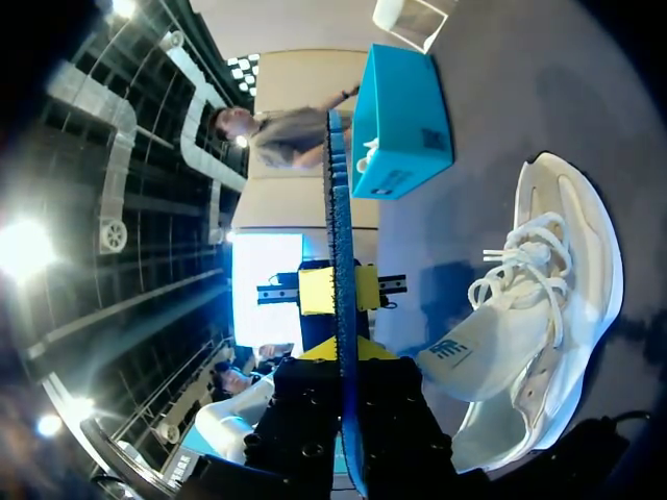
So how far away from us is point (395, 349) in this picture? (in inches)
25.9 in
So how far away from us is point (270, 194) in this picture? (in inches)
80.6 in
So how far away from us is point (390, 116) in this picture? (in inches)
12.4 in
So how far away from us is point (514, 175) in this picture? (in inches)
7.8 in
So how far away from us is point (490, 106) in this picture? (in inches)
8.2 in
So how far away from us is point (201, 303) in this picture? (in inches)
192.4 in
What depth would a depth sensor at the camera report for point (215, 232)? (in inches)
212.0 in
